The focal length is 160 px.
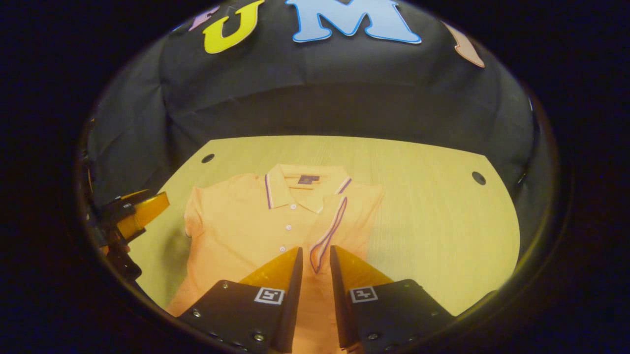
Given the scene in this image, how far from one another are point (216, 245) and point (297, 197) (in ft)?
0.59

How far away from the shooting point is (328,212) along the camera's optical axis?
242 mm

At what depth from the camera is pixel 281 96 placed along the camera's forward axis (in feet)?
1.33

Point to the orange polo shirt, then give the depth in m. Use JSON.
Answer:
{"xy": [236, 231], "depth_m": 0.231}

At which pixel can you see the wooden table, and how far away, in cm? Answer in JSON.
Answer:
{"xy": [433, 217], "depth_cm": 21.5}

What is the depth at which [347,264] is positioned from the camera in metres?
0.11

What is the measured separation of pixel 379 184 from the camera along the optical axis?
0.30m

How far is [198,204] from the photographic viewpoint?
29.2 centimetres

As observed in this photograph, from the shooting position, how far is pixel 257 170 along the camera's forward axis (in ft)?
1.23

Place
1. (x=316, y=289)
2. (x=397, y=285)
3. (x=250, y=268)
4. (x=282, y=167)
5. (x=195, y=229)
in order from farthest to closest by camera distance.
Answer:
(x=282, y=167)
(x=195, y=229)
(x=250, y=268)
(x=316, y=289)
(x=397, y=285)

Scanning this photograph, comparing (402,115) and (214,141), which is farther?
(214,141)

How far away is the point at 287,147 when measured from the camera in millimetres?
449

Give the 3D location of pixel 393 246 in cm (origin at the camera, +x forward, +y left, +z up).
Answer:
(19.3, -11.5, -10.9)

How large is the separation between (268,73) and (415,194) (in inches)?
20.69

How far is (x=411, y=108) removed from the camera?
0.34 metres

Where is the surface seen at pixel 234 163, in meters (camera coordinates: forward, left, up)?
(0.415, 0.238, 0.059)

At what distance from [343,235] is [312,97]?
15.96 inches

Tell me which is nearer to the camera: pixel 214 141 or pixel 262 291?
pixel 262 291

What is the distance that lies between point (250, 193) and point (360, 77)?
41.6 centimetres
